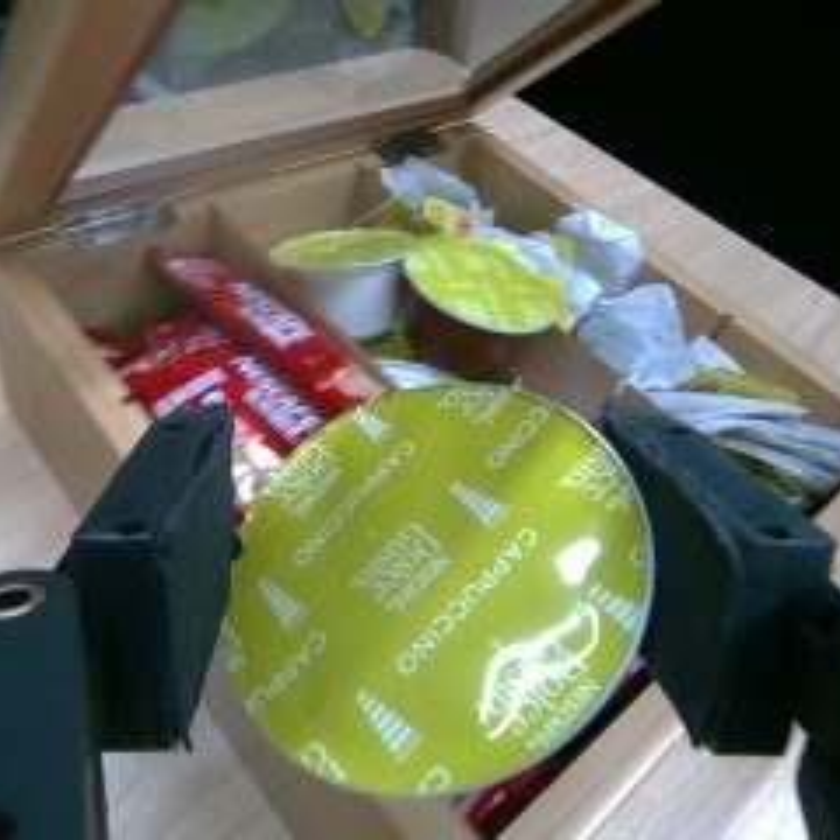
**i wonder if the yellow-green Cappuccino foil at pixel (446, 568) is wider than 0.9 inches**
Yes.

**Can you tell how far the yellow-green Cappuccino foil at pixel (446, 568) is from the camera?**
Approx. 3.2 inches.

